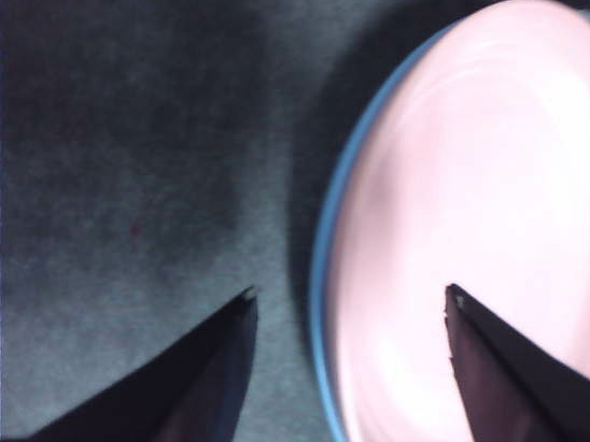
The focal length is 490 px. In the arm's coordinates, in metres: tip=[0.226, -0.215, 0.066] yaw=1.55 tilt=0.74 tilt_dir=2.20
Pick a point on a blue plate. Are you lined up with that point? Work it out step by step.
Blue plate: pixel (319, 248)
Spot straight below the gripper: (334, 296)
Gap right in the picture ~ 0.000 m
Gap up in the picture ~ 0.012 m
Picture right, in the arm's axes = (cos(yaw), sin(yaw)) = (cos(1.55), sin(1.55)) = (0.021, 1.000)
Picture up, in the arm's axes = (-sin(yaw), cos(yaw)) = (-1.000, 0.021)
Move = gap right * picture right + gap up * picture up = 0.000 * (0.021, 1.000) + 0.012 * (-1.000, 0.021) = (-0.012, 0.000) m
Target = tip + move = (0.226, -0.215) + (-0.012, 0.000) = (0.214, -0.215) m
Length of the move = sqrt((-0.012)**2 + 0.000**2) = 0.012 m
Lined up (within 0.02 m)? 0.012 < 0.02, so yes
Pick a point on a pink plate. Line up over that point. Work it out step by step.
Pink plate: pixel (495, 216)
Spot straight below the gripper: (334, 296)
Gap right in the picture ~ 0.100 m
Gap up in the picture ~ 0.021 m
Picture right, in the arm's axes = (cos(yaw), sin(yaw)) = (cos(1.55), sin(1.55)) = (0.021, 1.000)
Picture up, in the arm's axes = (-sin(yaw), cos(yaw)) = (-1.000, 0.021)
Move = gap right * picture right + gap up * picture up = 0.100 * (0.021, 1.000) + 0.021 * (-1.000, 0.021) = (-0.019, 0.100) m
Target = tip + move = (0.226, -0.215) + (-0.019, 0.100) = (0.207, -0.115) m
Length of the move = sqrt((-0.019)**2 + 0.100**2) = 0.102 m
Lined up to begin with (within 0.02 m)? 0.102 >= 0.02, so no
